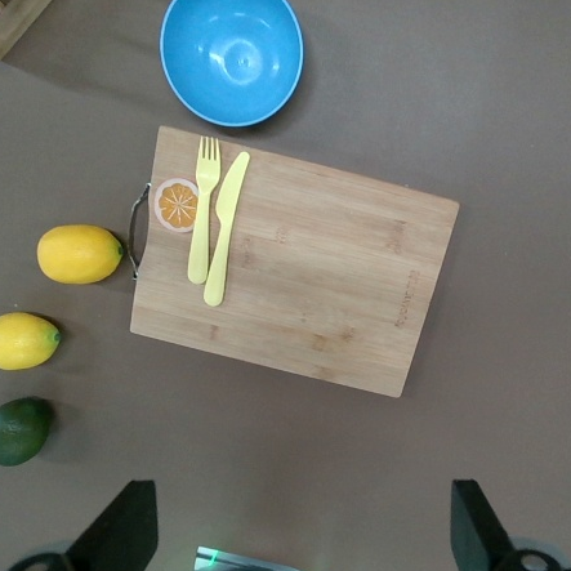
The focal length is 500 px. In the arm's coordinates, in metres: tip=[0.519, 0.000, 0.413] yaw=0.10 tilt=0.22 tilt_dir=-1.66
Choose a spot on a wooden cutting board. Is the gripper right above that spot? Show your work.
Wooden cutting board: pixel (337, 251)
Where the gripper would land: (341, 249)
Error right in the image ~ -0.005 m
Error up in the image ~ -0.002 m
Image right, in the arm's axes = (cos(yaw), sin(yaw)) = (cos(0.10), sin(0.10)) = (0.995, 0.100)
Image up, in the arm's axes = (-sin(yaw), cos(yaw)) = (-0.100, 0.995)
Move = error right * image right + error up * image up = -0.005 * (0.995, 0.100) + (-0.002) * (-0.100, 0.995) = (-0.005, -0.002) m
Goal = tip + move = (0.519, 0.000) + (-0.005, -0.002) = (0.514, -0.002) m
Length of the move = sqrt((-0.005)**2 + (-0.002)**2) = 0.005 m
Lined up (within 0.02 m)? 0.005 < 0.02, so yes
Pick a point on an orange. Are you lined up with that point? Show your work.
Orange: pixel (175, 196)
Where the gripper would land: (341, 249)
Error right in the image ~ -0.178 m
Error up in the image ~ 0.061 m
Image right, in the arm's axes = (cos(yaw), sin(yaw)) = (cos(0.10), sin(0.10)) = (0.995, 0.100)
Image up, in the arm's axes = (-sin(yaw), cos(yaw)) = (-0.100, 0.995)
Move = error right * image right + error up * image up = -0.178 * (0.995, 0.100) + 0.061 * (-0.100, 0.995) = (-0.183, 0.043) m
Goal = tip + move = (0.519, 0.000) + (-0.183, 0.043) = (0.336, 0.043) m
Length of the move = sqrt((-0.183)**2 + 0.043**2) = 0.188 m
Lined up (within 0.02 m)? 0.188 >= 0.02, so no
